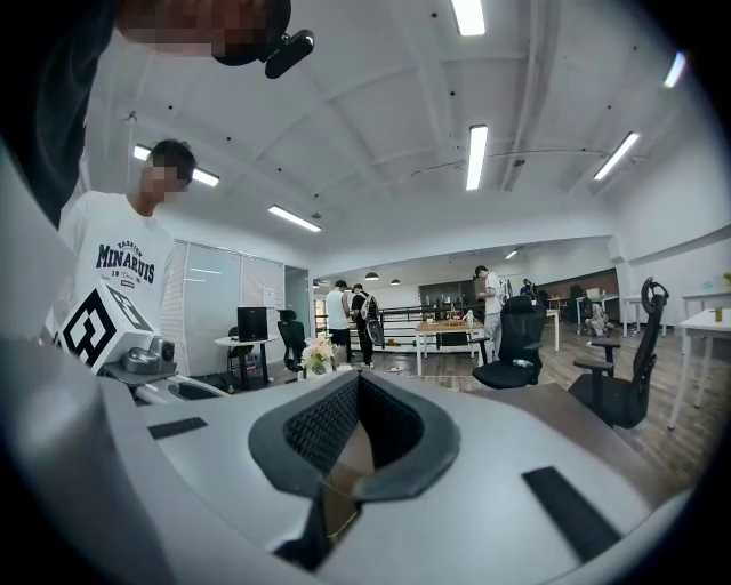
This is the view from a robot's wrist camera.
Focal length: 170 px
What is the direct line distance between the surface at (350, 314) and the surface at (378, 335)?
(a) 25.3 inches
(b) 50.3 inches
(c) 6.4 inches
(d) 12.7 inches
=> (a) 25.3 inches
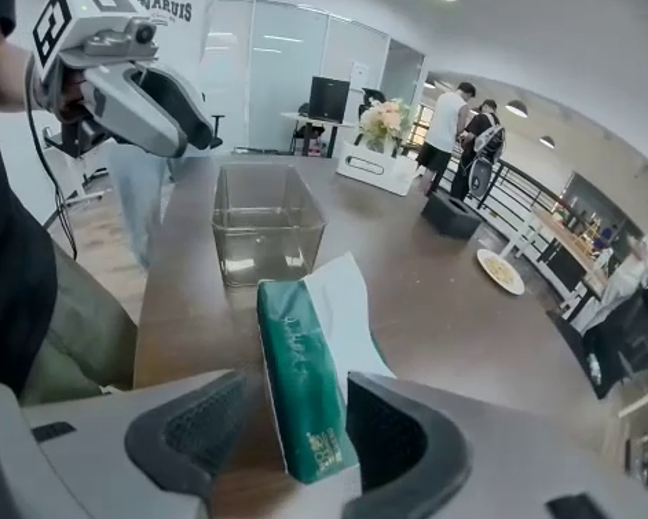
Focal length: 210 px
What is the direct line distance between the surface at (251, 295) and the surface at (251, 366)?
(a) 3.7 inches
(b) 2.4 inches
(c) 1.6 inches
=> (a) 3.7 inches
